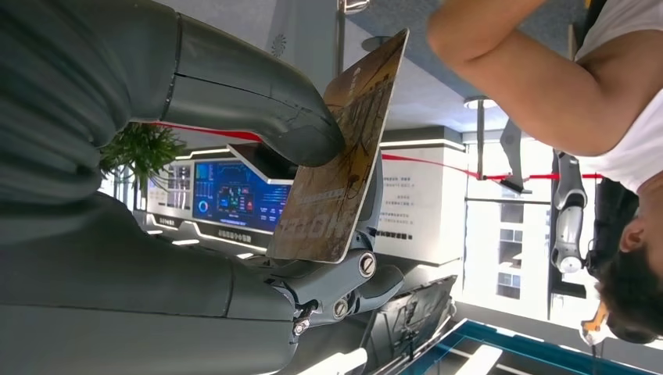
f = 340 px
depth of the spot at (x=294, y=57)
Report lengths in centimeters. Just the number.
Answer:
126.9
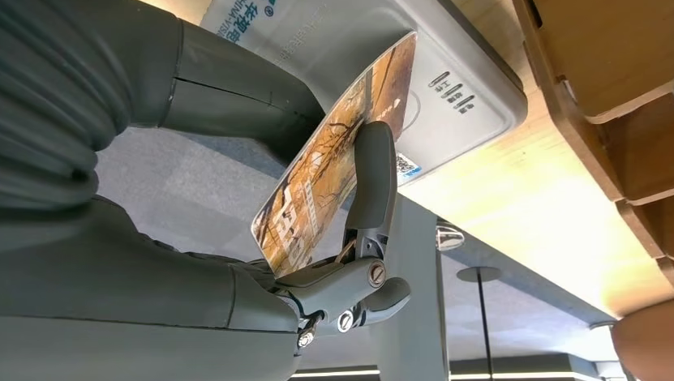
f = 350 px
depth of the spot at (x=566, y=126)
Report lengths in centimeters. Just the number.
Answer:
8.8
